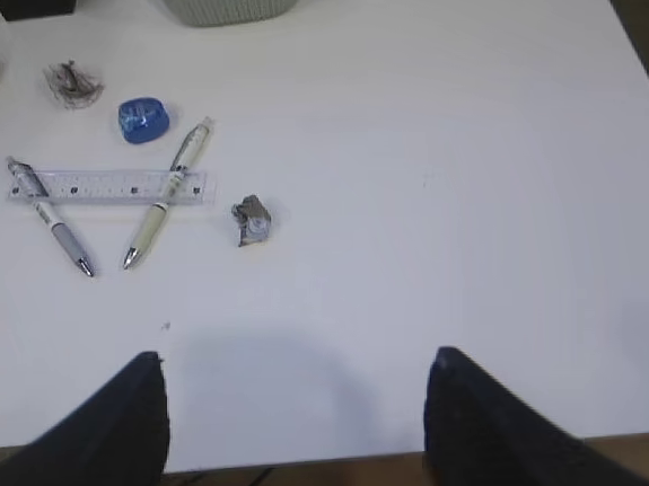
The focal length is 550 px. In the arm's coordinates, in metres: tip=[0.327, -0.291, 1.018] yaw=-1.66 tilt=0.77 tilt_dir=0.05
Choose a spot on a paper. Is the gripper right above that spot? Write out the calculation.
Paper: at (252, 220)
Spot straight below the gripper: (335, 413)
Gap right in the image ≈ -0.054 m
Gap up in the image ≈ 0.131 m
Image right, in the arm's axes = (cos(yaw), sin(yaw)) = (cos(-1.66), sin(-1.66)) = (-0.089, -0.996)
Image up, in the arm's axes = (-sin(yaw), cos(yaw)) = (0.996, -0.089)
Move = gap right × image right + gap up × image up = -0.054 × (-0.089, -0.996) + 0.131 × (0.996, -0.089) = (0.135, 0.042) m
Target = tip + move = (0.327, -0.291) + (0.135, 0.042) = (0.462, -0.249) m
Length of the move = √(0.135² + 0.042²) = 0.141 m
Lined up (within 0.02 m)? 0.141 ≥ 0.02, so no
